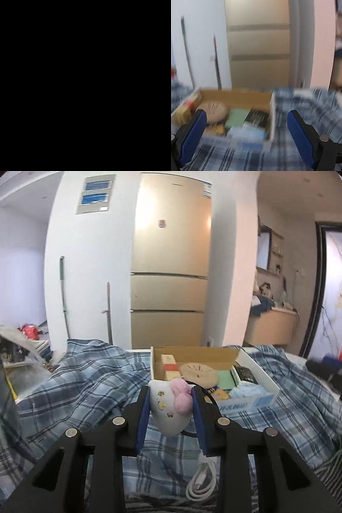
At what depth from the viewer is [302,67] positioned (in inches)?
57.72

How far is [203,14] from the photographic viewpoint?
4.481ft

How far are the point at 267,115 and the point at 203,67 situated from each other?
5.123 feet

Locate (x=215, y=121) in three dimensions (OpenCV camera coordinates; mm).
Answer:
(-93, 85, 287)

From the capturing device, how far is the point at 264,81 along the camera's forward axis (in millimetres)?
1172

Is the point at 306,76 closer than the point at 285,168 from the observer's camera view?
No

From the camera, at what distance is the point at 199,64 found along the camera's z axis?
1641 millimetres

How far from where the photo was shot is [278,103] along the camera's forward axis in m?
0.405

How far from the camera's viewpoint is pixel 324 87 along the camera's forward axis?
1.283 m

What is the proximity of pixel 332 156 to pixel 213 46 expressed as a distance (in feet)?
5.536

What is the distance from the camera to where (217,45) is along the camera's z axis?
1538mm

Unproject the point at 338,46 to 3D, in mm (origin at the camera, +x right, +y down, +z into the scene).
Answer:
(838, -368, 1101)

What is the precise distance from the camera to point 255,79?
1166mm

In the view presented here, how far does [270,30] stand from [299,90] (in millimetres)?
681

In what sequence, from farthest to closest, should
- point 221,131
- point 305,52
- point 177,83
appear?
point 305,52 > point 177,83 > point 221,131

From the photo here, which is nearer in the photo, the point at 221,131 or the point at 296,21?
the point at 221,131

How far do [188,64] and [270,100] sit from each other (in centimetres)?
161.4

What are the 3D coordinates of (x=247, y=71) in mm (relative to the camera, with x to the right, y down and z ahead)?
(-74, -124, 1135)

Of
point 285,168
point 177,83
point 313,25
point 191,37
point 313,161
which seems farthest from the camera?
point 191,37

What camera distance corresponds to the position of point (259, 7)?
912mm

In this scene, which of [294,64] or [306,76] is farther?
[294,64]

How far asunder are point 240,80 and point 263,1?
711 mm

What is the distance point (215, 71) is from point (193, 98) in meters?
1.431
